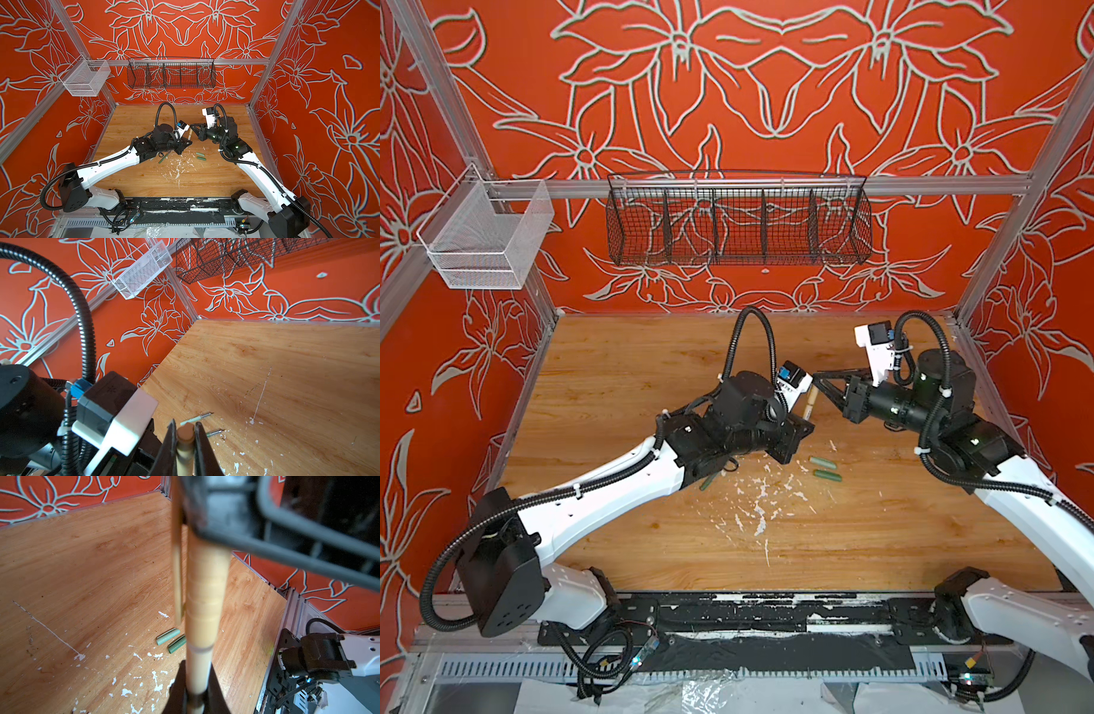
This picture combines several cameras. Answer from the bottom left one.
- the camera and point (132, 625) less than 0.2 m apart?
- no
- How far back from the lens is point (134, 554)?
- 0.403 m
